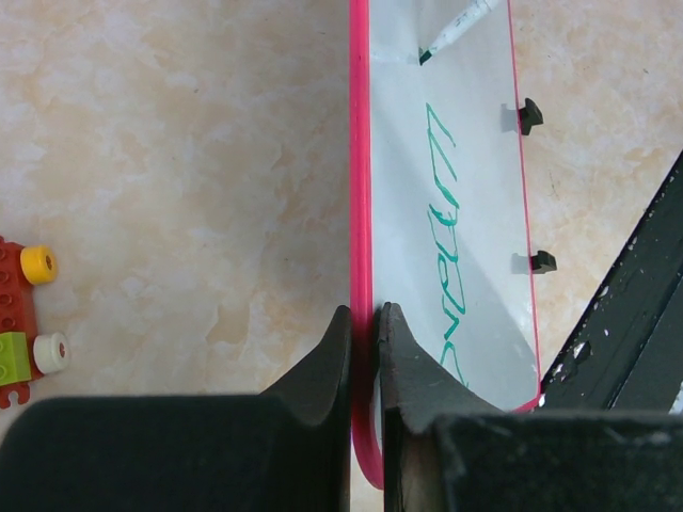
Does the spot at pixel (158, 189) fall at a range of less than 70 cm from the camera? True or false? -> True.
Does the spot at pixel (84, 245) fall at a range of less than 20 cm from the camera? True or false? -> False.
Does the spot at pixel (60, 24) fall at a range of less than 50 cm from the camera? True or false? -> True.
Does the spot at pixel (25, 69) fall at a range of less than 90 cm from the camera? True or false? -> True.
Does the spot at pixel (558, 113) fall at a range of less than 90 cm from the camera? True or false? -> True.
